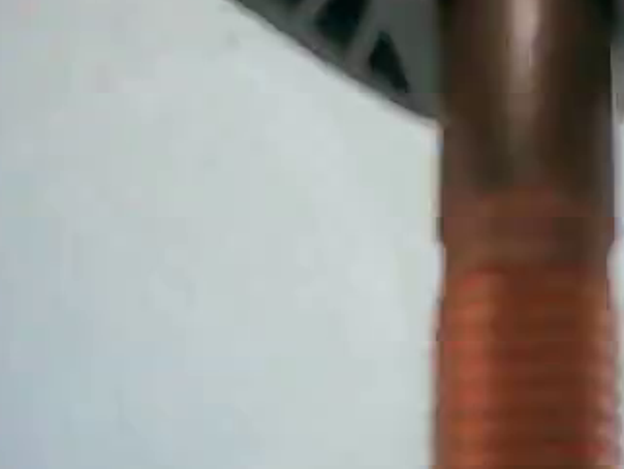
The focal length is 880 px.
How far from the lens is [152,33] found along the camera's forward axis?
160 millimetres

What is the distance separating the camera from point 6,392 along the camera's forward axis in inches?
7.24

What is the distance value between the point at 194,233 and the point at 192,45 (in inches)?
1.46

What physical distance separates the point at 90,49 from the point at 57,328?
0.058m

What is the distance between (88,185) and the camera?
16.9 cm

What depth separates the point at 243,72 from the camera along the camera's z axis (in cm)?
16.5

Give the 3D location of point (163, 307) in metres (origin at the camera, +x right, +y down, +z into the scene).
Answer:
(-0.031, 0.015, 0.181)

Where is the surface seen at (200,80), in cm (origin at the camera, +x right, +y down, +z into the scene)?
(-2.1, -2.9, 16.5)

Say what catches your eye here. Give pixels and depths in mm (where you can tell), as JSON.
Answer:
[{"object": "white sheet", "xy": [66, 398], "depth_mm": 187}, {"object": "copper bolt", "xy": [528, 398]}]

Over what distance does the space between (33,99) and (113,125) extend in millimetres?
15

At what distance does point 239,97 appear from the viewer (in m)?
0.167

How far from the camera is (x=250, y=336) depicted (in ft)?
0.613

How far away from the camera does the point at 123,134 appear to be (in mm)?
166

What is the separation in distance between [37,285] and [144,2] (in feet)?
0.198

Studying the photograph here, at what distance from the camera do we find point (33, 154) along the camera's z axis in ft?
0.543
